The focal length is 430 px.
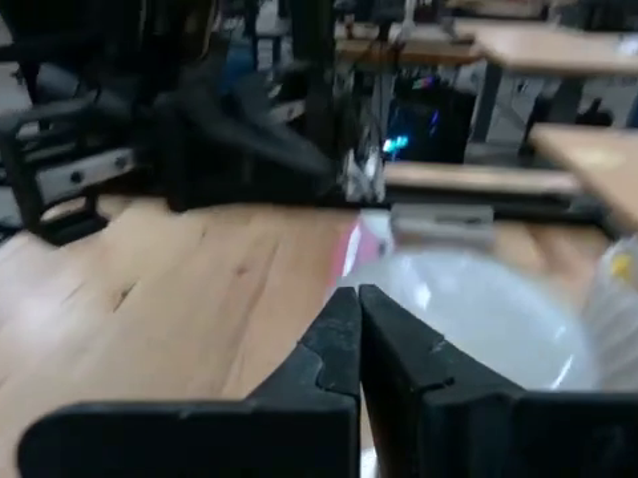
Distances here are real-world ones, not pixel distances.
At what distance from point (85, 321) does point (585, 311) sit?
1.306 feet

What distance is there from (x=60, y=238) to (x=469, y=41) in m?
2.119

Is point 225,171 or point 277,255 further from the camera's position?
point 277,255

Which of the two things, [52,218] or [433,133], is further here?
[433,133]

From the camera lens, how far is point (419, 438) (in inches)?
2.33

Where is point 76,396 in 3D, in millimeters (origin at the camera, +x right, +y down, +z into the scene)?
(-181, 117, 316)

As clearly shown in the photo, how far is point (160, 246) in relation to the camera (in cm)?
49.6

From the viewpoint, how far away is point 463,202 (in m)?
0.584

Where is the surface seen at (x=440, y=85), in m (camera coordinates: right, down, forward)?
(0.662, -0.836, 2.340)

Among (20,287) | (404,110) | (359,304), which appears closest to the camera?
(359,304)

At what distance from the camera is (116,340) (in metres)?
0.366

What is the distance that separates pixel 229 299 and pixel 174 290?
5.8 centimetres

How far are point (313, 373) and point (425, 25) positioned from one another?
2560 mm

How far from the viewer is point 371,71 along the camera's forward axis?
192.4 cm

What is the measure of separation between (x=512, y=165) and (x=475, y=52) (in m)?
1.074

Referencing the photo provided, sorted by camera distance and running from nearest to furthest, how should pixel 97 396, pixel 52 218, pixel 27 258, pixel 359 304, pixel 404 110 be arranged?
pixel 359 304, pixel 52 218, pixel 97 396, pixel 27 258, pixel 404 110

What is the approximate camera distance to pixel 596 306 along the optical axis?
266mm

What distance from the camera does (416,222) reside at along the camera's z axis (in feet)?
1.682

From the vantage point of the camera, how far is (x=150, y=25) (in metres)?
0.197

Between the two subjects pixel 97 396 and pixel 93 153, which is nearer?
pixel 93 153

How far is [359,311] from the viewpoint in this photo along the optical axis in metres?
0.087

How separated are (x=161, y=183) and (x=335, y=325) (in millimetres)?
150

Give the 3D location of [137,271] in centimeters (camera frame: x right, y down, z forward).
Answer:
(-19.2, 3.4, 45.2)
